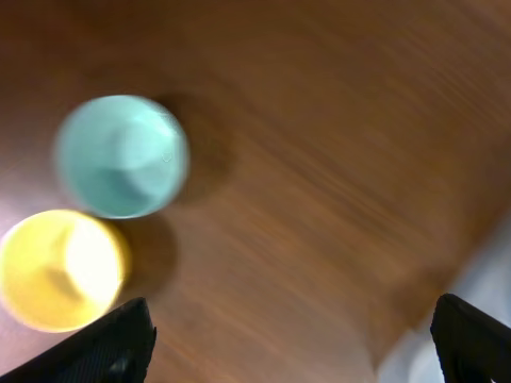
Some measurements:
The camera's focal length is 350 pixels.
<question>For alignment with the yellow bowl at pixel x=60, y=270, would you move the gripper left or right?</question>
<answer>left</answer>
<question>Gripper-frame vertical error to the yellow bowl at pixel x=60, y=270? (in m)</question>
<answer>down 0.172 m</answer>
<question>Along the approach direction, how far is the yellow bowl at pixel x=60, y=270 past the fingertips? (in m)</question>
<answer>0.230 m</answer>
